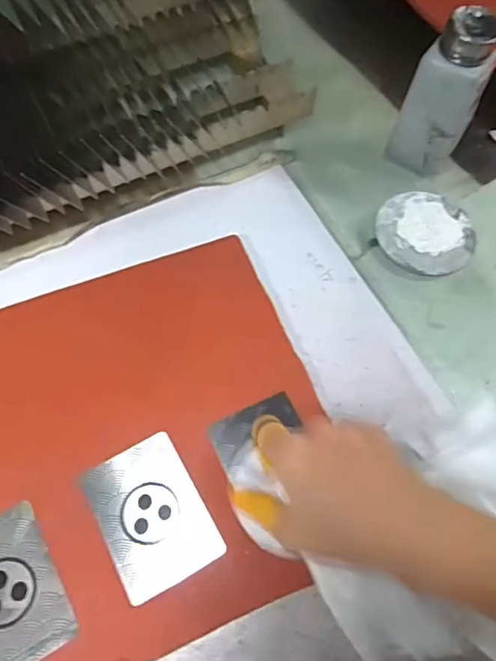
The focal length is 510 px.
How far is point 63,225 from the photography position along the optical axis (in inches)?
17.46

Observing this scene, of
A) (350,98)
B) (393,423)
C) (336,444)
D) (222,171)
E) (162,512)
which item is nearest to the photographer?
(336,444)

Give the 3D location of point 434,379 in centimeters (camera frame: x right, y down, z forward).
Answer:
(14.2, 3.7, 39.1)

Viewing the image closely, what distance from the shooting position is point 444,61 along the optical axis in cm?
39.0

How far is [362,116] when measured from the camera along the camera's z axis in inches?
20.23

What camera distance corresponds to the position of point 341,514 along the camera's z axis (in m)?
0.267

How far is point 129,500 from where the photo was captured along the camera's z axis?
0.335m

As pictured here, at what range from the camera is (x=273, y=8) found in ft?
1.953

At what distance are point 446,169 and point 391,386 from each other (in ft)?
0.782

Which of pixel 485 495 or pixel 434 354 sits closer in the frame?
pixel 485 495

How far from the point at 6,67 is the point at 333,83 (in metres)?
0.316

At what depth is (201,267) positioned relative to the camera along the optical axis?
0.428 metres

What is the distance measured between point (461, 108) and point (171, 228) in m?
0.252

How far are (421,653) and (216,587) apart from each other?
0.412ft

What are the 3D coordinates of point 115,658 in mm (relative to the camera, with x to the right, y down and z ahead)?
(-77, 192, 300)

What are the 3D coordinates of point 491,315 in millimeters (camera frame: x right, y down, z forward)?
(203, -13, 426)

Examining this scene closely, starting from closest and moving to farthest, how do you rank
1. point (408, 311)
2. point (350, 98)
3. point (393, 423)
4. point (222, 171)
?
point (393, 423) → point (408, 311) → point (222, 171) → point (350, 98)

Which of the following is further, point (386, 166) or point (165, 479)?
point (386, 166)

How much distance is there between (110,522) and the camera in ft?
1.082

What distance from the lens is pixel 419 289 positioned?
0.427 meters

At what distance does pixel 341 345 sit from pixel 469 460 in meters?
0.124

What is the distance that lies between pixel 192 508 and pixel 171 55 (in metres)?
0.414
